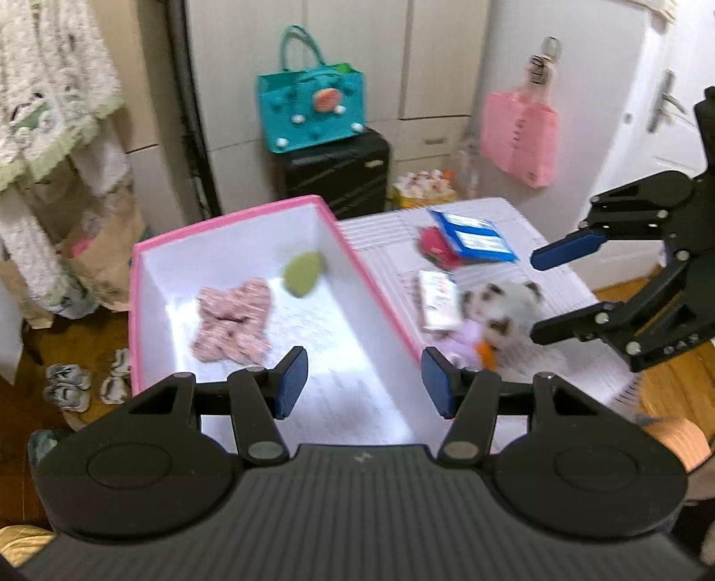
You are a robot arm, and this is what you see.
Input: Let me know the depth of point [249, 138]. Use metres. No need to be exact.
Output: about 0.97 metres
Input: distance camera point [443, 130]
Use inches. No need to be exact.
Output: about 49 inches
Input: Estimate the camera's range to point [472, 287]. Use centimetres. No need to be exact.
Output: about 42 centimetres
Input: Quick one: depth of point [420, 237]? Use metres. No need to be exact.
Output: about 0.44 metres
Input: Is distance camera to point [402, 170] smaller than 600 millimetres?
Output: nope
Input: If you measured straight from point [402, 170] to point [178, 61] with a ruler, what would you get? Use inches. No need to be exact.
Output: about 39 inches
